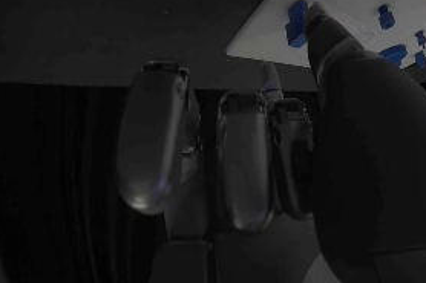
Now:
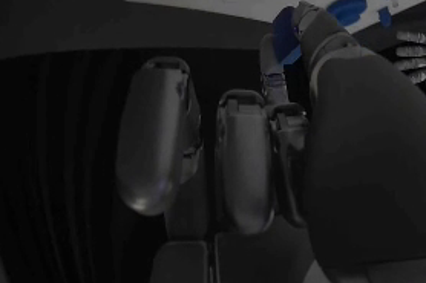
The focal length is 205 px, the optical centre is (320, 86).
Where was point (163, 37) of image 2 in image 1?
[239, 80]
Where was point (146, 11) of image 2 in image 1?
[234, 60]
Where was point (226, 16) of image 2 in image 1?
[295, 65]
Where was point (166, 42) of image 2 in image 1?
[240, 84]
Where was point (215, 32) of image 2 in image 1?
[282, 78]
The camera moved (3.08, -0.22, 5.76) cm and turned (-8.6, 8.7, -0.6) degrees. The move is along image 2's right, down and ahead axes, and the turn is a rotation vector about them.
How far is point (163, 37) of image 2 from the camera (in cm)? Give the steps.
In image 1: (239, 80)
Lens distortion: too large to triangulate
Depth by eye ≈ 20.1 cm
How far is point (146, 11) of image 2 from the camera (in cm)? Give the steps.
In image 1: (234, 60)
Lens distortion: too large to triangulate
Depth by eye ≈ 14.7 cm
